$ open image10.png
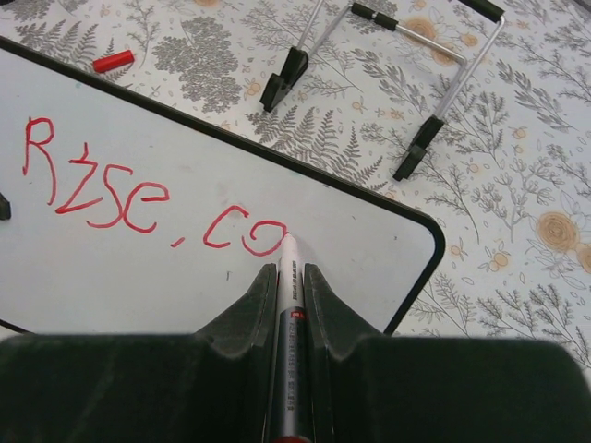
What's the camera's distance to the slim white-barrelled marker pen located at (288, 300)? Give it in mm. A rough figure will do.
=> I'd say 119mm.
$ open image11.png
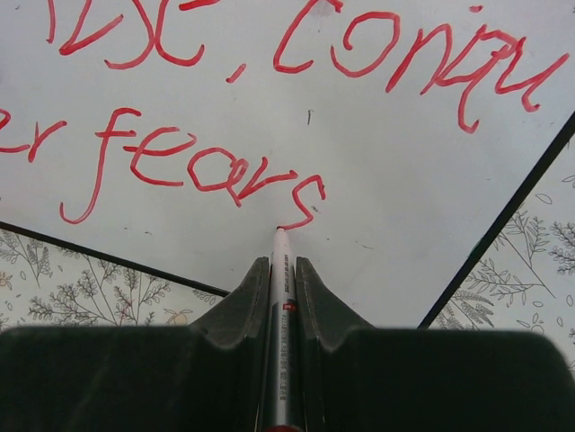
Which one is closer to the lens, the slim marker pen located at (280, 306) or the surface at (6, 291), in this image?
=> Should be the slim marker pen located at (280, 306).
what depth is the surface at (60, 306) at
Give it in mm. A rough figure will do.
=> That's 245mm.
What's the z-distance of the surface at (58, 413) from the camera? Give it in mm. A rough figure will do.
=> About 29mm.
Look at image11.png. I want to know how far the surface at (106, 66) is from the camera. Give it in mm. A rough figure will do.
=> The depth is 160mm.
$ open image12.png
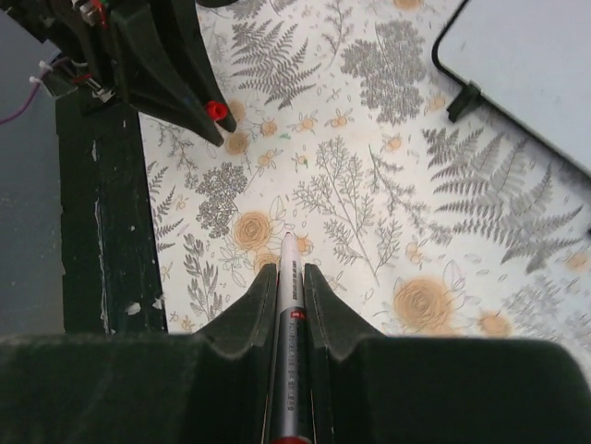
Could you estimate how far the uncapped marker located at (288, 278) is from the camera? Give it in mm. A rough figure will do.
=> Around 135mm.
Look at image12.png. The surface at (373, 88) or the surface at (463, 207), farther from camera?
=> The surface at (373, 88) is the more distant one.
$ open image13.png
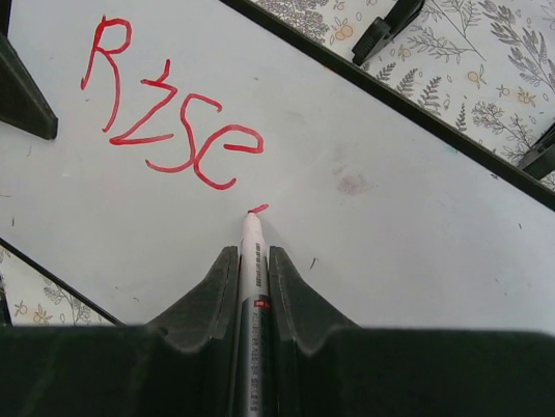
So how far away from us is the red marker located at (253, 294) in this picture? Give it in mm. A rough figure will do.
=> Estimated at 114mm.
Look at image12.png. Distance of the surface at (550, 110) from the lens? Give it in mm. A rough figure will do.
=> Somewhere near 283mm.
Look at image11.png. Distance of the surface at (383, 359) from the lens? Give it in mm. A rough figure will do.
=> Roughly 32mm.
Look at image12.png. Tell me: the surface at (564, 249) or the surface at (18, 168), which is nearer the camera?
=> That would be the surface at (564, 249).
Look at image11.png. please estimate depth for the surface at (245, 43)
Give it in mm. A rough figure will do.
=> Roughly 160mm.
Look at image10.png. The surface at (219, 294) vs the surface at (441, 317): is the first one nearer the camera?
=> yes
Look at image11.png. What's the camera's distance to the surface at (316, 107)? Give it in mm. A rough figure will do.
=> About 170mm.
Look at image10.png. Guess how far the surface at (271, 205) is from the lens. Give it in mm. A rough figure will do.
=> The surface at (271, 205) sits about 204mm away.
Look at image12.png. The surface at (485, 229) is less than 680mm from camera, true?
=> yes
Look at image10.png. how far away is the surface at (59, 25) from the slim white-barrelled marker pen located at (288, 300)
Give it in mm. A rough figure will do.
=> 462mm or so.
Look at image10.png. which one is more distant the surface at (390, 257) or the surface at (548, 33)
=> The surface at (548, 33) is farther.
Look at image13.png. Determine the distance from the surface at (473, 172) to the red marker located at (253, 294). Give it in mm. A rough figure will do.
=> The distance is about 97mm.
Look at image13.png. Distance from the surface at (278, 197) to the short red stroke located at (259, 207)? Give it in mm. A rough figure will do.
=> Around 11mm.
